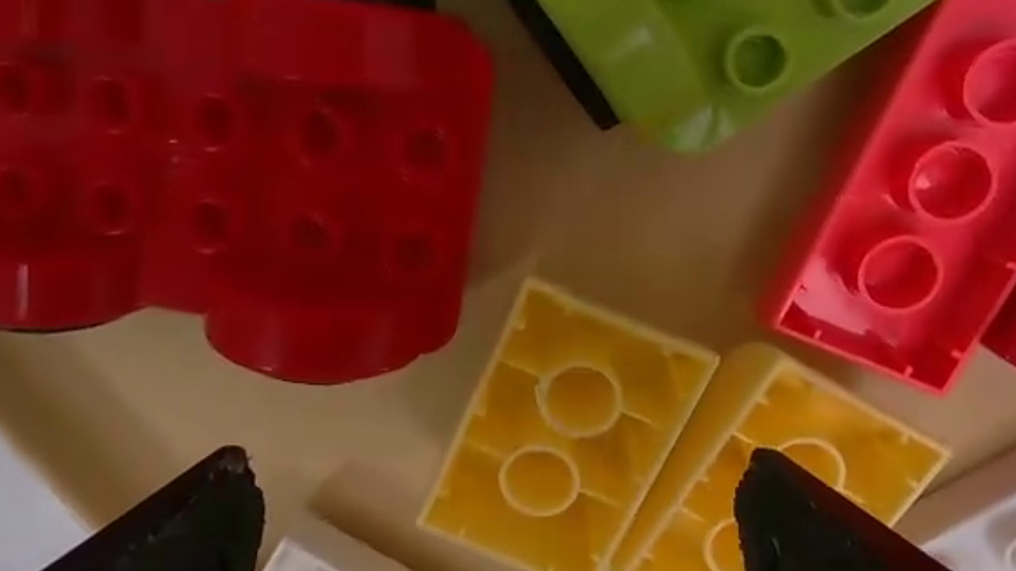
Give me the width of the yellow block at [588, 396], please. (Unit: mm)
32 mm.
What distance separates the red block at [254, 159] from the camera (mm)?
104 mm.
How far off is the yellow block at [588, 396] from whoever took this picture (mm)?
115 mm.
